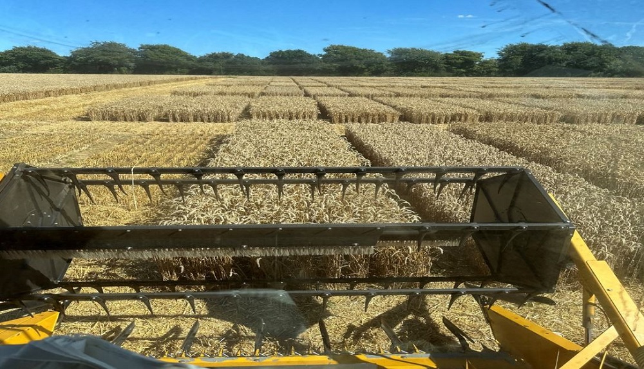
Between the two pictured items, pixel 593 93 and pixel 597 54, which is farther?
pixel 593 93

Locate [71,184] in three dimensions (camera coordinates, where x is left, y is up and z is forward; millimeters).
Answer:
(2377, 3, 3262)

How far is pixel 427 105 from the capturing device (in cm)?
2064

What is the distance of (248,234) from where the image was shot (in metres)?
2.24

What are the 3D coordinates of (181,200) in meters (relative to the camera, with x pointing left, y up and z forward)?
(1.85, -0.21, 4.53)

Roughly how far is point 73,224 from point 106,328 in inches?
41.8

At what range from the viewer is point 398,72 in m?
54.6

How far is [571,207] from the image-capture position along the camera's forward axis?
4.66 metres

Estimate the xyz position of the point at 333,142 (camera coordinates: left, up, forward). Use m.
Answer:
(-0.30, 1.05, 8.57)

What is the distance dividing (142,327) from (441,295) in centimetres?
315

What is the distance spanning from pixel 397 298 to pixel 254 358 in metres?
2.06

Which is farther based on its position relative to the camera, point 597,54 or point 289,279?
point 597,54

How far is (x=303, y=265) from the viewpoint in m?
3.67

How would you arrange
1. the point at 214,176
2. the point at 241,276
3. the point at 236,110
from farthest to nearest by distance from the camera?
the point at 236,110
the point at 214,176
the point at 241,276

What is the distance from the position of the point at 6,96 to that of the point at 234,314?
2865 centimetres

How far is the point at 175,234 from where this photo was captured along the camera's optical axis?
2.22 metres

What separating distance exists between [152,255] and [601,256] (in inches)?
186

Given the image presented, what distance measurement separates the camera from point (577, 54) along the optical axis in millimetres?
12203

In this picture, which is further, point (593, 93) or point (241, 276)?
point (593, 93)

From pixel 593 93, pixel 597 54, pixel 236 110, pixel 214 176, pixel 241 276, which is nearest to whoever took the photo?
pixel 241 276

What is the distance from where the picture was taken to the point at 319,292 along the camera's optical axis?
2.52 meters

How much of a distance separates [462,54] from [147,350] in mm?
48627

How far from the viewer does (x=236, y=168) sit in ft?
9.70
